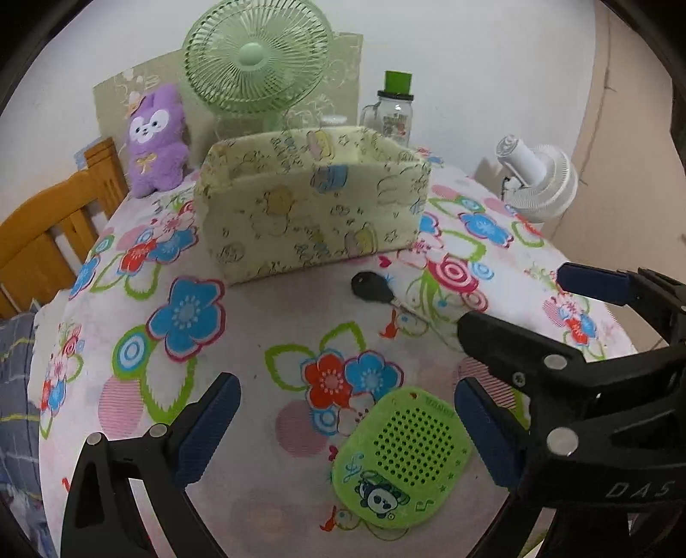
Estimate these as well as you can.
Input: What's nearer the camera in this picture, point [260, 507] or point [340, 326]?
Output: point [260, 507]
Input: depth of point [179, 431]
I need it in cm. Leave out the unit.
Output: 6.6
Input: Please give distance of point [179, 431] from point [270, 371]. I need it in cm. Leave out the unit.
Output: 10.9
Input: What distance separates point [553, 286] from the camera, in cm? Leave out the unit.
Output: 25.1
